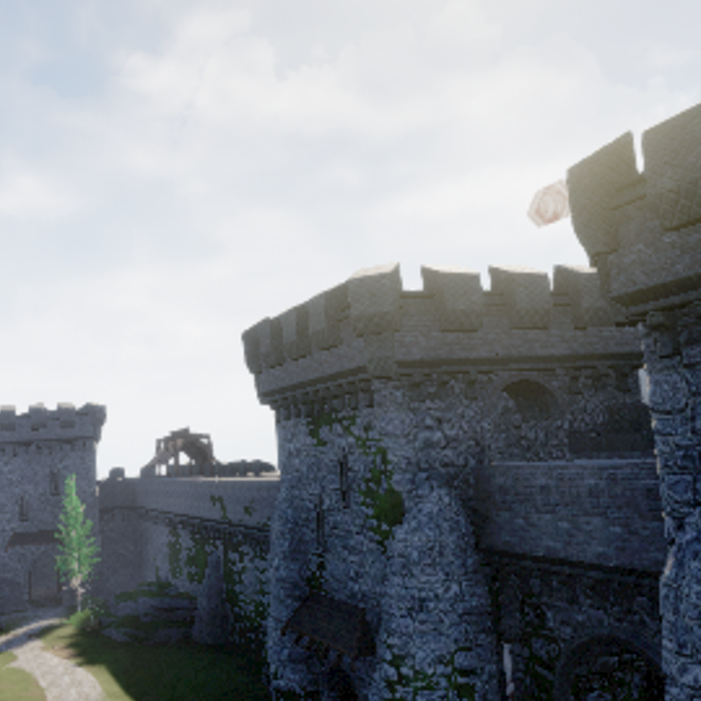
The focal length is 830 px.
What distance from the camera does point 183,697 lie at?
38.9 m

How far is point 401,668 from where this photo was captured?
25165mm

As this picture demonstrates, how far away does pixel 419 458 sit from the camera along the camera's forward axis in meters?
26.6

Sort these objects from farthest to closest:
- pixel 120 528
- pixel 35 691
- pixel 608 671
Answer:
pixel 120 528 > pixel 35 691 > pixel 608 671

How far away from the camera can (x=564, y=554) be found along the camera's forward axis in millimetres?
23782

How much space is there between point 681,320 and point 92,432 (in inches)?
2428

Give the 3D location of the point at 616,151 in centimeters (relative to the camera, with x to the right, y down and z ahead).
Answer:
(491, -380, 1746)

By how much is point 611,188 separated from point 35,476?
6189 cm

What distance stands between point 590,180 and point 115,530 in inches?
2560

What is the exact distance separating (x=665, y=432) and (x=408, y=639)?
11.6 m

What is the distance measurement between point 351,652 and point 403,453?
6725 millimetres

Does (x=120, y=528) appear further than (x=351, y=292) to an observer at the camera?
Yes

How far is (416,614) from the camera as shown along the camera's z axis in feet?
82.8

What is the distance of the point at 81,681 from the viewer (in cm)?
4221

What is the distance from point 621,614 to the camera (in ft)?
74.5

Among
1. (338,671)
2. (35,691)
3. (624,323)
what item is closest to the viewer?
(624,323)

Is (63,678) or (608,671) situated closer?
(608,671)

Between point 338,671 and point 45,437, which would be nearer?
point 338,671

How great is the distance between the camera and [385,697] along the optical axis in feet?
83.5

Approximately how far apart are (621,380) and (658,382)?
44.6ft

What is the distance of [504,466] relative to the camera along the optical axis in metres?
26.0

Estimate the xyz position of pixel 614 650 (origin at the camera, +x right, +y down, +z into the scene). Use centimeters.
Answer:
(711, 856, 2501)

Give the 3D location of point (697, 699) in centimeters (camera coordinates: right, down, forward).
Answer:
(584, 618, 1575)
